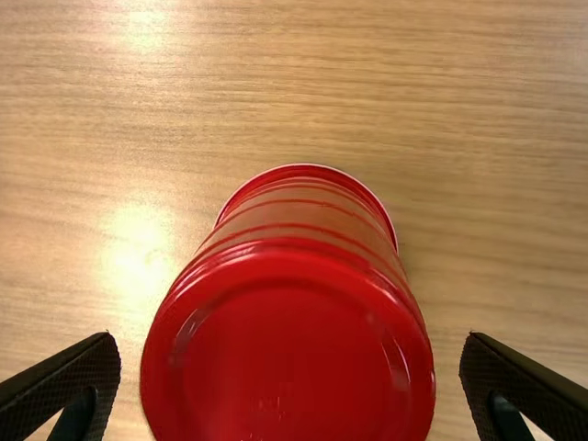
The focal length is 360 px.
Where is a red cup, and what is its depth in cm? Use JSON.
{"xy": [287, 335], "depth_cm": 7.6}
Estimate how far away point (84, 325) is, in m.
0.199
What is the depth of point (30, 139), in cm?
18.6
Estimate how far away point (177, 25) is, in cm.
17.3
